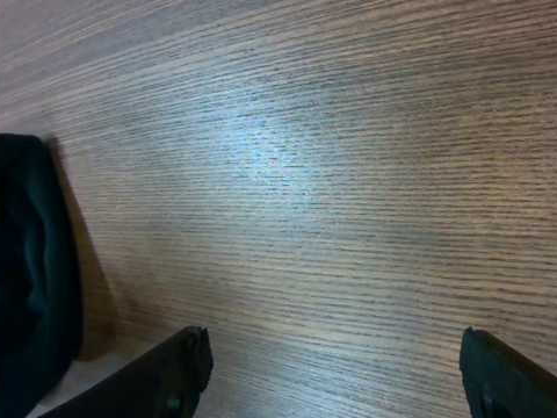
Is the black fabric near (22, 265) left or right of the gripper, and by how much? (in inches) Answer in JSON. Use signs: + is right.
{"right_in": -8.8}
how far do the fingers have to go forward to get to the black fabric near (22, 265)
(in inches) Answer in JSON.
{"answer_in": 5.9}
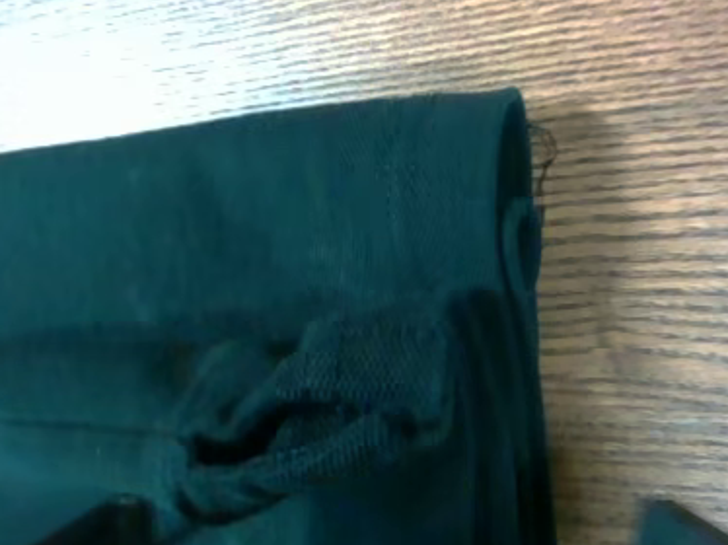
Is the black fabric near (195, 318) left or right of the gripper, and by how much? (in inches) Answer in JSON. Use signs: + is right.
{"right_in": -1.7}
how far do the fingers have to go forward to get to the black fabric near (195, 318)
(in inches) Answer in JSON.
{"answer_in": 2.0}
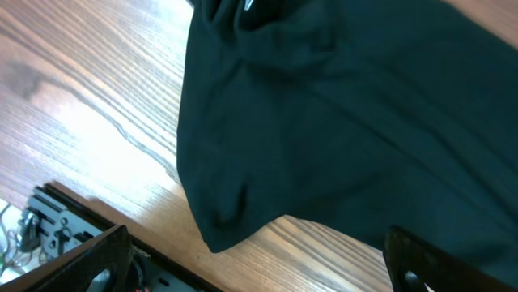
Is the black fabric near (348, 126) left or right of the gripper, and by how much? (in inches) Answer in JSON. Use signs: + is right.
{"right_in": 4.1}
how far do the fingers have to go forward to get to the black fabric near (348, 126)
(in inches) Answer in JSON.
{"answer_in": 8.4}
